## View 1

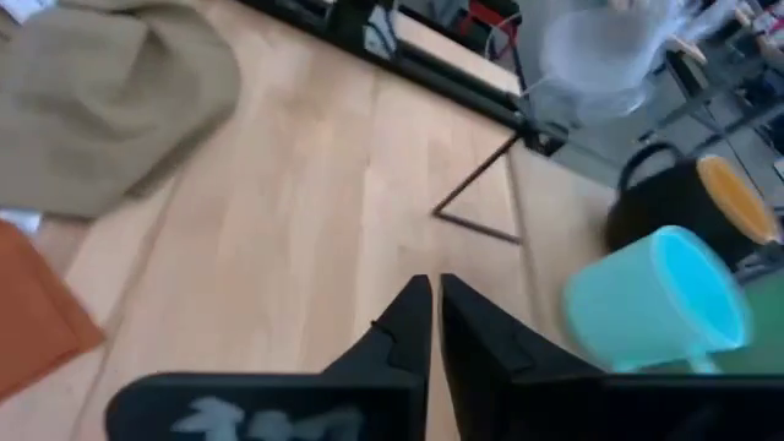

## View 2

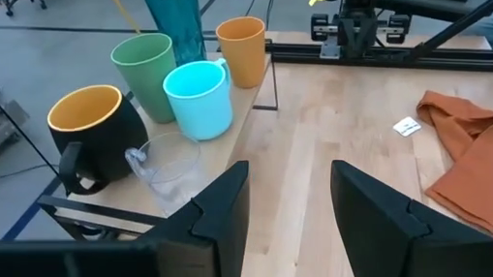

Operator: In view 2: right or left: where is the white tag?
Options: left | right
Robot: right
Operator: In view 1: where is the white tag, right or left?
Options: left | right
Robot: left
